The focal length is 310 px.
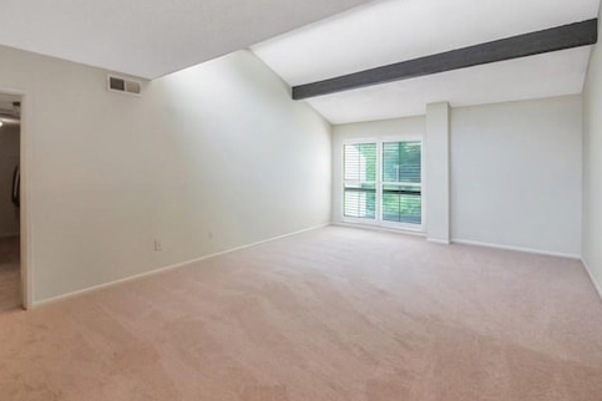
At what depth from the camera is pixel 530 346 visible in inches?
99.4

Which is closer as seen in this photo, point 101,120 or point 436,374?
point 436,374

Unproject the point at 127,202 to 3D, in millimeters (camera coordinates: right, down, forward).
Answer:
(-1965, 17, 3316)

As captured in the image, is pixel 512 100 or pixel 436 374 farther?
pixel 512 100

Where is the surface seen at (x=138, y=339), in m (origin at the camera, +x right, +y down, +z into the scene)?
(-1.22, 1.03, 2.28)

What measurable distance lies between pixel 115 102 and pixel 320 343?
10.1ft

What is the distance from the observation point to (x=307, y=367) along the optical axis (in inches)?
82.9

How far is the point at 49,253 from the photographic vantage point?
2.71m

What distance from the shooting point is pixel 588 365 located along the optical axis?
2.34 metres

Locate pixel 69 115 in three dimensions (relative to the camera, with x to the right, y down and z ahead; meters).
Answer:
(-2.27, -0.83, 2.74)

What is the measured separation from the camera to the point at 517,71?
4.40 meters

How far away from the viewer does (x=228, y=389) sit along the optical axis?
1859mm

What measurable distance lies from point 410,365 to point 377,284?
144 centimetres

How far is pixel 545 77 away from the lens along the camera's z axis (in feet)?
14.7

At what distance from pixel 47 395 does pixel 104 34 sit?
2462 mm

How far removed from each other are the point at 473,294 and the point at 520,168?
277 centimetres

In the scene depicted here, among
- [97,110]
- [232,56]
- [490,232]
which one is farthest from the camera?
[490,232]

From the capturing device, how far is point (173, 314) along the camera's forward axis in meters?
2.69

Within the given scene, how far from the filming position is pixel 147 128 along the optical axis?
3431 millimetres

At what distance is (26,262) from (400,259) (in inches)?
172

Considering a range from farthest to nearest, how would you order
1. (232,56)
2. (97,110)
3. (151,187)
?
(232,56) > (151,187) > (97,110)

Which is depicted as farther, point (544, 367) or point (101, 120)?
point (101, 120)

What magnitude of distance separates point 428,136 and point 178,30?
15.5ft
